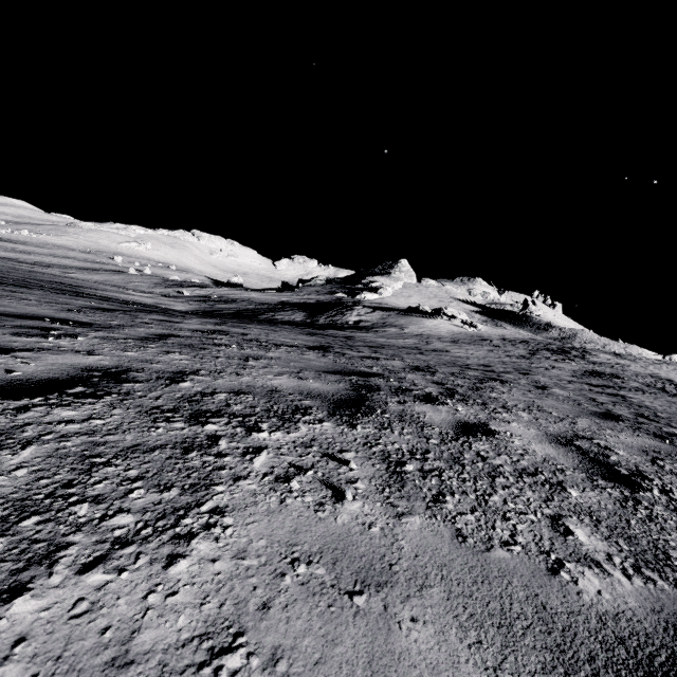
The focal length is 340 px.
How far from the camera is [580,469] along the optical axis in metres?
2.62

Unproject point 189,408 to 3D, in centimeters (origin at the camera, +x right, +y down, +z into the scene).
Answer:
(-97, 46, 221)

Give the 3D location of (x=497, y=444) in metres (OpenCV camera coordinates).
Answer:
(1.32, 0.88, 2.80)

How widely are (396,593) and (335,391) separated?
2.39 metres

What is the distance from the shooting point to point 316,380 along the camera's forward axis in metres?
3.79

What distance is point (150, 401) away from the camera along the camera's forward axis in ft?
7.23

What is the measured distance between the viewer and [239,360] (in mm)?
4035

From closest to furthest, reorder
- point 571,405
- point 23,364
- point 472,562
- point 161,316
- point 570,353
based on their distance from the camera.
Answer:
point 472,562, point 23,364, point 571,405, point 161,316, point 570,353

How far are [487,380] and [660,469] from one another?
13.8ft

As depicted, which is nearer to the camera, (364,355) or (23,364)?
(23,364)

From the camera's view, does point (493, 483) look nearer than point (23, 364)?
Yes

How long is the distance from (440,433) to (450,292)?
80162 mm

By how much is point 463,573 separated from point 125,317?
20.6 feet

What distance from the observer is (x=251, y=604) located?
93 centimetres

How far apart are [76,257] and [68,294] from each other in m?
82.7

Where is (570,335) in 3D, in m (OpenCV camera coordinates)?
(34.19, -0.39, 49.84)

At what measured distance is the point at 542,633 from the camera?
1034 millimetres

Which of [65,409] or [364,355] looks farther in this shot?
[364,355]

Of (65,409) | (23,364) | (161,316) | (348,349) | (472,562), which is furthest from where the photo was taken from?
(348,349)

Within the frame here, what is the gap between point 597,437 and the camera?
378 cm

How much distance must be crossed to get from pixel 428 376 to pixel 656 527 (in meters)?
4.19

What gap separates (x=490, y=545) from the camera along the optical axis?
142cm

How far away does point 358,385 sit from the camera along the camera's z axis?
3.95 metres
